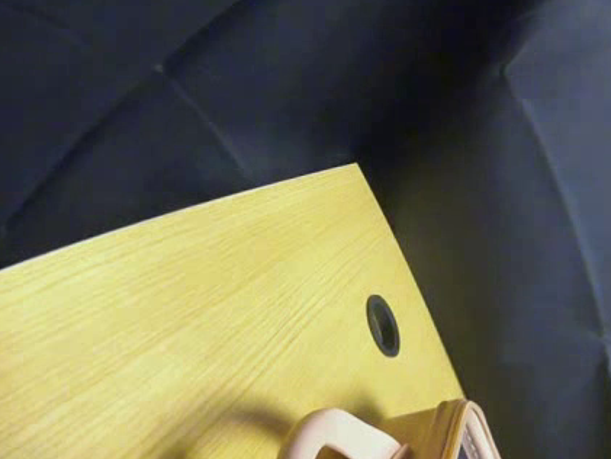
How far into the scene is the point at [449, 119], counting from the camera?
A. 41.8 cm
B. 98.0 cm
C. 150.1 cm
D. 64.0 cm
A
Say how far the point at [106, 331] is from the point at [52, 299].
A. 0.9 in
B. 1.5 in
A
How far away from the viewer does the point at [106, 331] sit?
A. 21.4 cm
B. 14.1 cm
B
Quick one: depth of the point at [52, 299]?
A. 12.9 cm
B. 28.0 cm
A
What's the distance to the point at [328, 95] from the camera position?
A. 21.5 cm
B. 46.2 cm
B
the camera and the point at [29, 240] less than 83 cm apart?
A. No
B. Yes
B
